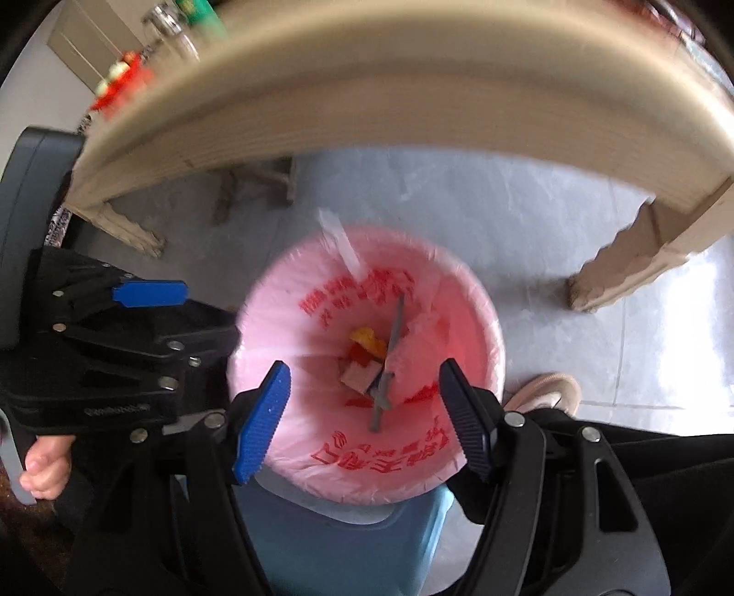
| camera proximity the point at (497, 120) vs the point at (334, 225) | The point at (497, 120) |
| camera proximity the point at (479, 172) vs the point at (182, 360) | The point at (182, 360) |
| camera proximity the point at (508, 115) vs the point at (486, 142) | The point at (508, 115) |
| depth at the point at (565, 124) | 11cm |
